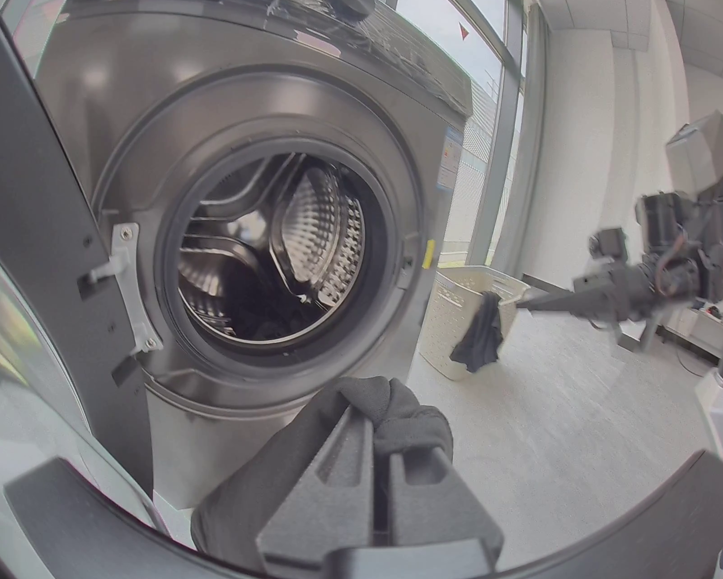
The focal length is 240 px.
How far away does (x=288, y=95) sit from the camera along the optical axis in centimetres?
18.6

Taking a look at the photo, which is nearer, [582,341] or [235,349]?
[235,349]

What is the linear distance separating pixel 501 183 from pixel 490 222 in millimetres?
354

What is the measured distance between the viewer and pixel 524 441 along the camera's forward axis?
1.780 feet

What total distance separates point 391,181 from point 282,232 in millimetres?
316

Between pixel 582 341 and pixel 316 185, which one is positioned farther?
pixel 582 341

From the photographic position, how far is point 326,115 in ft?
0.718

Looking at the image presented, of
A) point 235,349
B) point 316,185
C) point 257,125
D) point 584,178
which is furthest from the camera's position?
point 584,178

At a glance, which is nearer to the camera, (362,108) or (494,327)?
(362,108)

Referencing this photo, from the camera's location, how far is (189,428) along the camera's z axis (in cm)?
25.3

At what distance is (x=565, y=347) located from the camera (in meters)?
1.046

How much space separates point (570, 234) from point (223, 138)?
2.518 meters

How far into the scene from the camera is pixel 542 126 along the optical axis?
1499 mm

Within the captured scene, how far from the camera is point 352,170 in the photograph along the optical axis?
10.45 inches

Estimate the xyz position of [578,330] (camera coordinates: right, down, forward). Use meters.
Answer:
(1.490, 0.317, 1.236)

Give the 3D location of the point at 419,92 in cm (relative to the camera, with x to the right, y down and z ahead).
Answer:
(7.9, -27.7, 25.8)

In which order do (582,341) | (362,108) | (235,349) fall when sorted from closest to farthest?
(362,108) < (235,349) < (582,341)

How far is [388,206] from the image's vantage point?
323 millimetres

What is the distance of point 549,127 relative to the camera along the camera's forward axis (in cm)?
146.3

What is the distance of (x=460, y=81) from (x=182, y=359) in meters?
0.584

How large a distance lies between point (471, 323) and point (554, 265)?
75.15 inches

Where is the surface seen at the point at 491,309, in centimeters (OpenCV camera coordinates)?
(36.8, 6.1, 61.4)

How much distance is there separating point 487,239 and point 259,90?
82.96 inches
